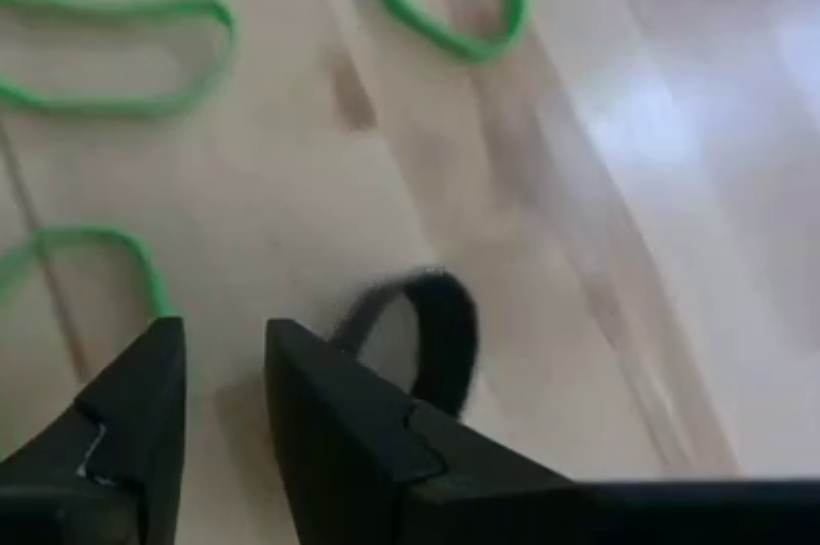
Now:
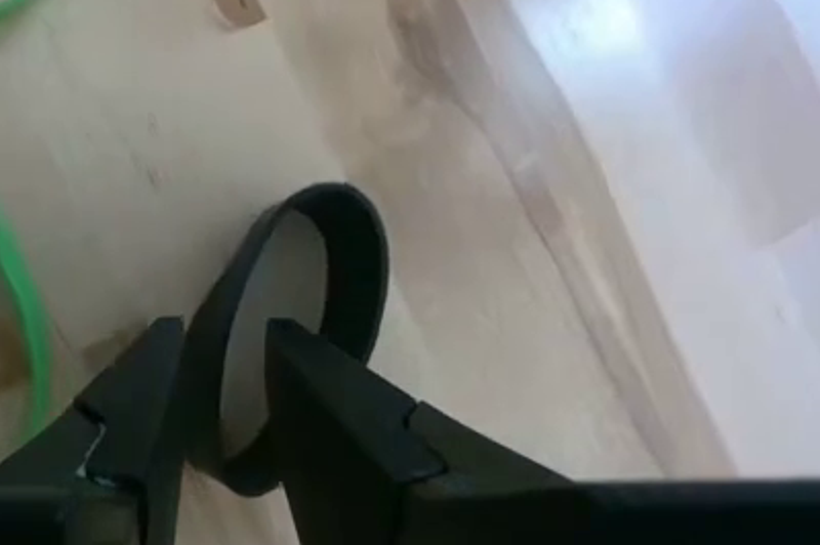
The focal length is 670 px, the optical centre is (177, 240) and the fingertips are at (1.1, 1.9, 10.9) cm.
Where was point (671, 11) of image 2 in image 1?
[719, 134]
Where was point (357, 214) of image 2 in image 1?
[453, 298]
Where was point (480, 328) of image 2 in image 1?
[551, 409]
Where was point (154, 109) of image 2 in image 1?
[285, 195]
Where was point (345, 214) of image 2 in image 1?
[445, 298]
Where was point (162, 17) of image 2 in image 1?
[296, 119]
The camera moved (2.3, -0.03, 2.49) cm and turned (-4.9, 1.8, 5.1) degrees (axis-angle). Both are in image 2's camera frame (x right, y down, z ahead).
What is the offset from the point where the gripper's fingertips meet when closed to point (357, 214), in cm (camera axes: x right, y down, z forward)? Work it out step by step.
In image 1: (453, 298)
Lens distortion: small
Corrected for the turn = (453, 298) rotated by (4.9, -1.8, -5.1) degrees = (430, 217)
Disparity in x = 430 - 357 = 73 px
Pixels from centre = 430 - 177 = 253 px
Depth = (focal length * move right - pixels from centre * move ahead) / disparity = (670 * 2.3 - 253 * 2.49) / 73 = (1541 - 629.97) / 73 = 911.03 / 73 = 12.5 cm
Right of the camera = (x - centre x) * depth / focal length = (357 - 177) * 12.5 / 670 = 3.4 cm
Down from the camera = (y - centre y) * depth / focal length = (214 - 240) * 12.5 / 670 = -0.5 cm
From the fingertips = (right, down, depth) - fingertips = (3.4, -0.5, 12.5) - (1.1, 1.9, 10.9) = (2.3, -2.4, 1.6) cm
Between the fingers? no
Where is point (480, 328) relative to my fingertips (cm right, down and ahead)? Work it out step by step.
In image 1: (551, 409)
Lens distortion: small
Corrected for the turn = (551, 409) rotated by (4.9, -1.8, -5.1) degrees = (529, 315)
Disparity in x = 529 - 480 = 49 px
Pixels from centre = 529 - 177 = 352 px
Depth = (focal length * move right - pixels from centre * move ahead) / disparity = (670 * 2.3 - 352 * 2.49) / 49 = (1541 - 876.48) / 49 = 664.52 / 49 = 13.6 cm
Right of the camera = (x - centre x) * depth / focal length = (480 - 177) * 13.6 / 670 = 6.2 cm
Down from the camera = (y - centre y) * depth / focal length = (328 - 240) * 13.6 / 670 = 1.8 cm
From the fingertips = (right, down, depth) - fingertips = (6.2, 1.8, 13.6) - (1.1, 1.9, 10.9) = (5.1, -0.1, 2.7) cm
Between the fingers? no
